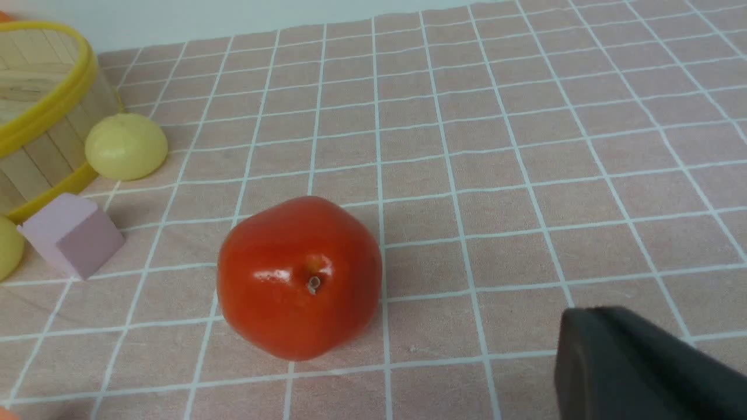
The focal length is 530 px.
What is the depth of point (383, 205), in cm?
33.7
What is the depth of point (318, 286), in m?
0.221
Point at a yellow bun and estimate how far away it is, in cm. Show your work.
Location: (126, 146)
Edge pixels: (126, 112), (126, 181)
Size in pixels = 181 - 112 = 69 px
Physical size ≈ 4.9 cm
Depth = focal length · physical size / size in pixels = 530 · 4.9 / 69 = 37.6 cm
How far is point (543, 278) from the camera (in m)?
0.282
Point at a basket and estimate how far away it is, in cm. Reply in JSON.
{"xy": [41, 152], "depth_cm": 35.4}
